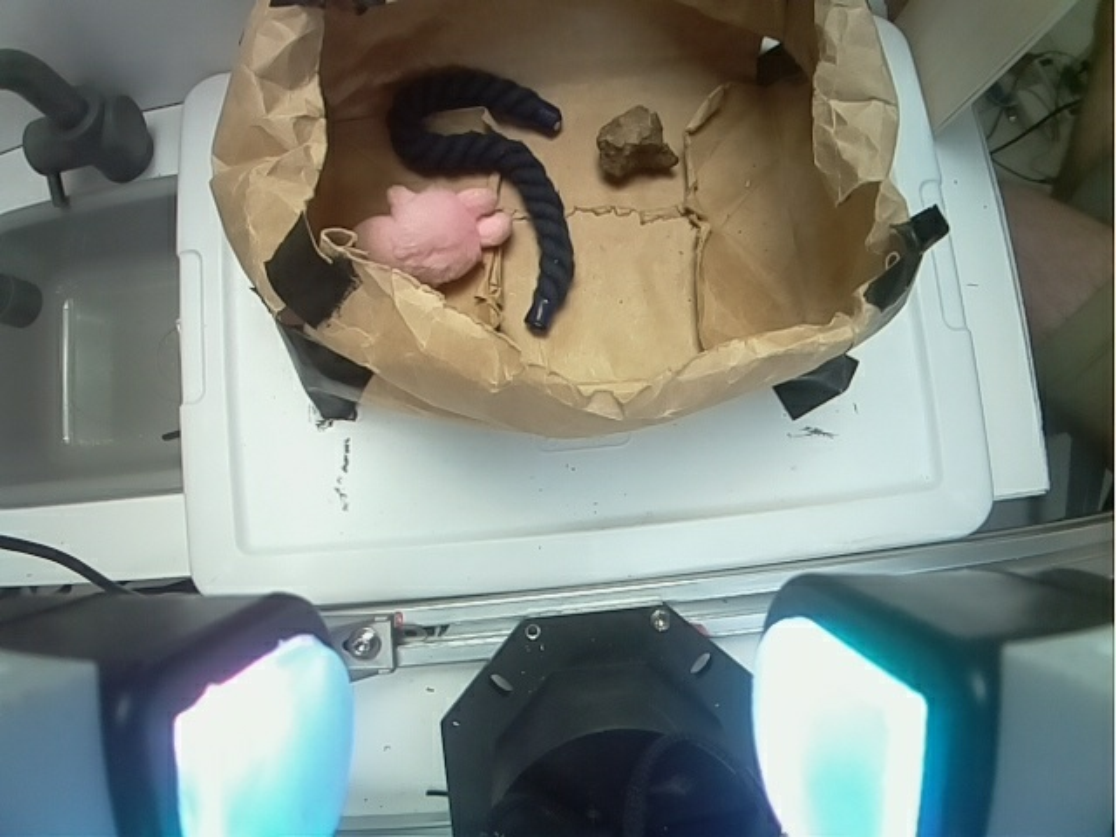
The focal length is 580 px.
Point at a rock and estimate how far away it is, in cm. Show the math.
Pixel: (637, 142)
Opposite edges: (598, 161), (661, 134)
Span in pixels = √((661 - 598)² + (161 - 134)²) = 69 px
Actual span ≈ 3.2 cm
Distance from the camera = focal length · actual span / span in pixels = 580 · 3.2 / 69 = 26.9 cm
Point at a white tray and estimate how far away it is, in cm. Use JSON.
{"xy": [576, 490], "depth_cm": 28.7}
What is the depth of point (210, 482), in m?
0.29
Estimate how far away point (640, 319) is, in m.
0.29
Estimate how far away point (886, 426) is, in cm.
28.6
